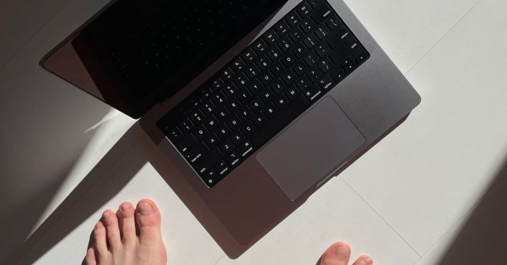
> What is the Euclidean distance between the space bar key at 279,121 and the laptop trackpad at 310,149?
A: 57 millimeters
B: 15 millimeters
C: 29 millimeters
A: 57 millimeters
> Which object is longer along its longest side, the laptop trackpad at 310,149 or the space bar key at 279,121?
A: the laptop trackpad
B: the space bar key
A: the laptop trackpad
